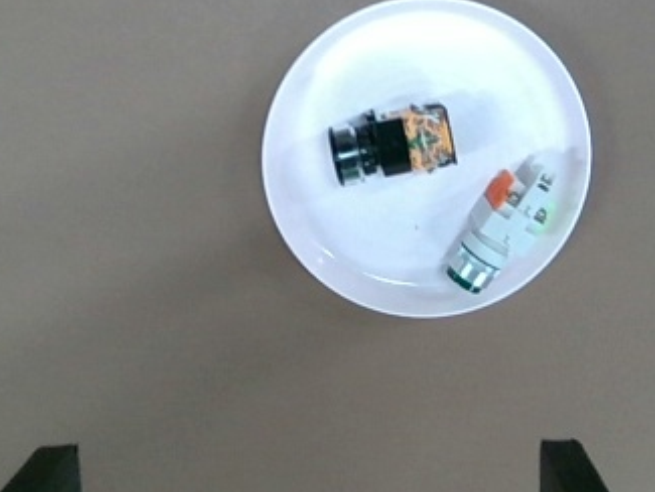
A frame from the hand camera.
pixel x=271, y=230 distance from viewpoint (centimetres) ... 47.2
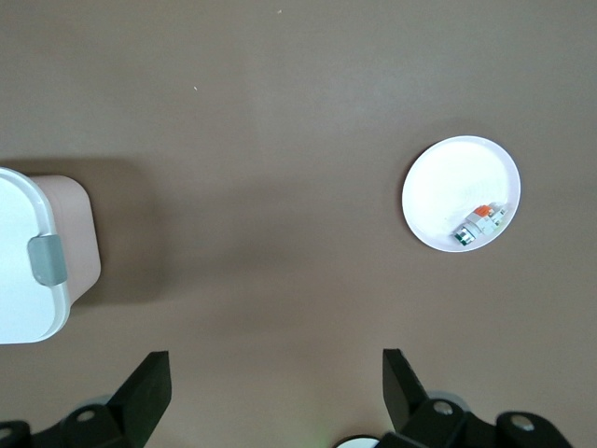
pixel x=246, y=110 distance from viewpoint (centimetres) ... 55.7
